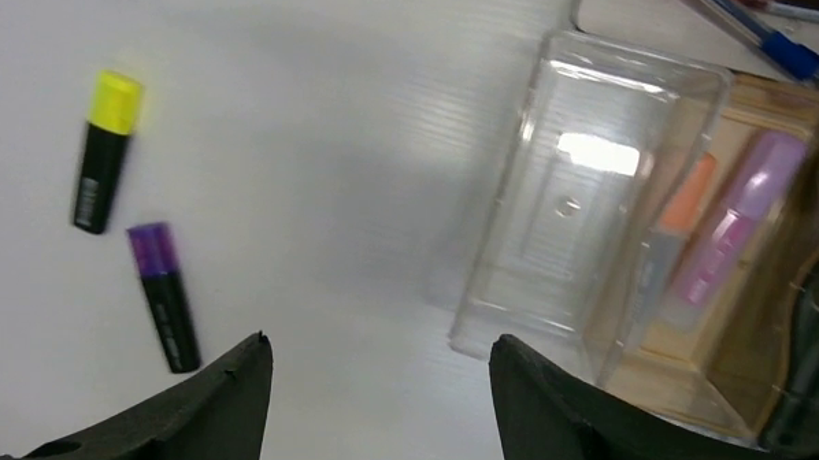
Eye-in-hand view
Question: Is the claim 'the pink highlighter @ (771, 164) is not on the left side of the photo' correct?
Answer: yes

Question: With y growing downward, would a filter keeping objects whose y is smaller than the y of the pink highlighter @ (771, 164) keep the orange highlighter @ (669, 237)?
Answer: no

